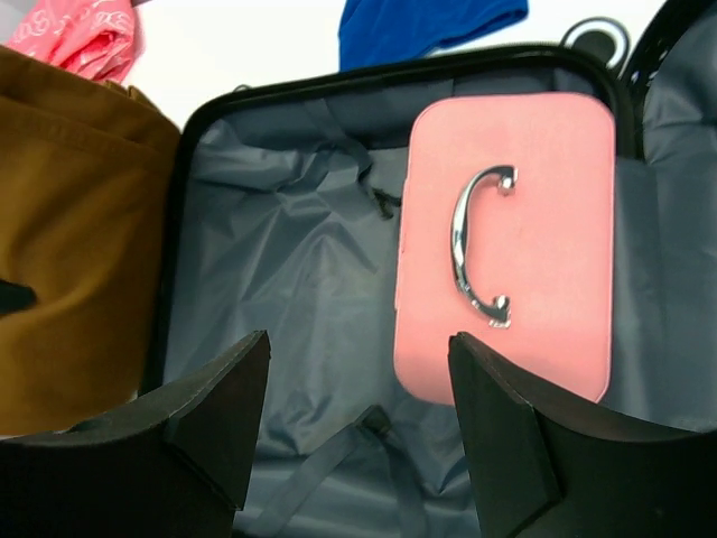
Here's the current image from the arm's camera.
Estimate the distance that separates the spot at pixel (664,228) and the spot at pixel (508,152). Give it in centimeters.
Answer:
12.4 cm.
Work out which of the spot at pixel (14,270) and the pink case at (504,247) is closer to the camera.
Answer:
The pink case at (504,247).
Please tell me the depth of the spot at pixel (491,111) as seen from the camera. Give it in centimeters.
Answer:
27.4 cm.
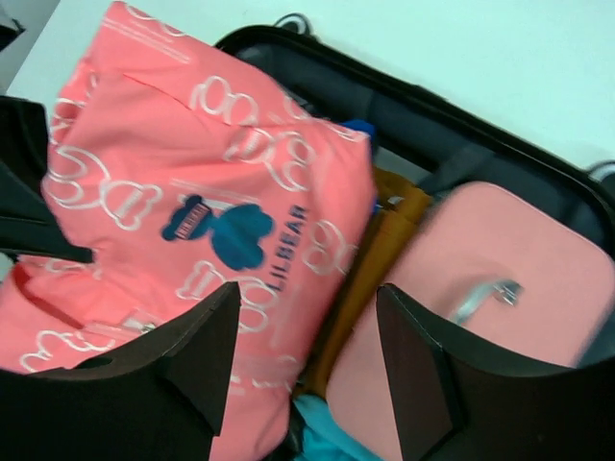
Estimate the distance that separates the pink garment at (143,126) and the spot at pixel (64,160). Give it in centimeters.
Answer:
5.1 cm.
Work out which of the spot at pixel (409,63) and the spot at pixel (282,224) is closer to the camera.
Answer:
The spot at pixel (282,224).
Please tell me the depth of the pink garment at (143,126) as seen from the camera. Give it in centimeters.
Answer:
21.9 cm.
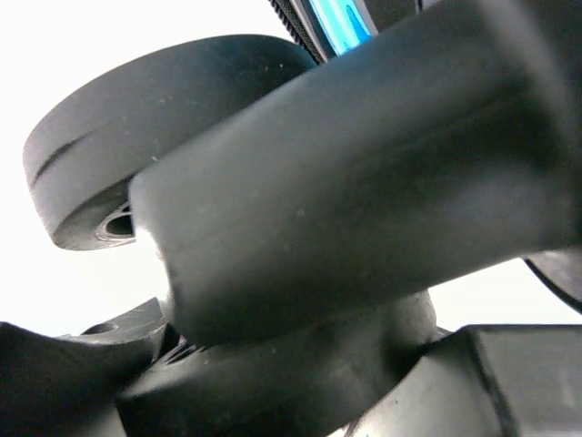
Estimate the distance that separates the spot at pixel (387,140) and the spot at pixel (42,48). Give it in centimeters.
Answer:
25.2 cm.
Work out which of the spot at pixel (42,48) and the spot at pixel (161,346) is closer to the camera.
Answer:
The spot at pixel (161,346).
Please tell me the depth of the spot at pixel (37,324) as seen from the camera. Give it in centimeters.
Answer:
27.6 cm.
